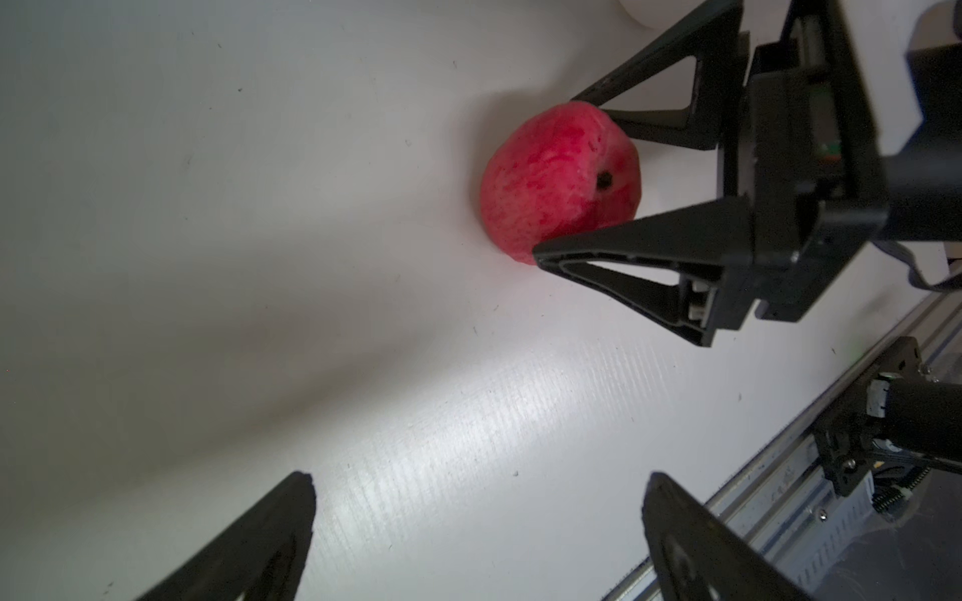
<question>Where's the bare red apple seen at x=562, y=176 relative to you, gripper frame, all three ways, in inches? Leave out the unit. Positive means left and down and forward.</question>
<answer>[-1.5, -2.6, +3.7]</answer>
